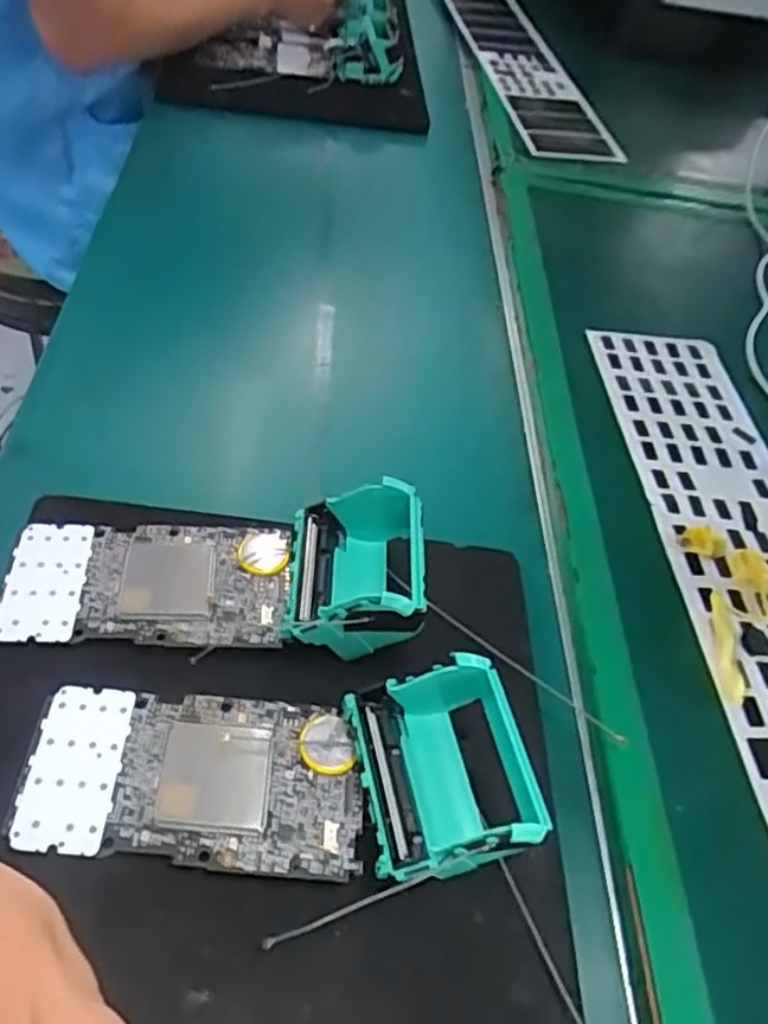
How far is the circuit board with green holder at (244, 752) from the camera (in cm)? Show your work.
Edge pixels: (4, 834), (541, 789)
Physical size ≈ 19.9 cm
Size in the image = sqrt((541 - 4)^2 + (834 - 789)^2) = 539 px
Focal length ≈ 730 px
Distance from the camera = focal length * physical size / size in the image = 730 * 19.9 / 539 = 27.0 cm
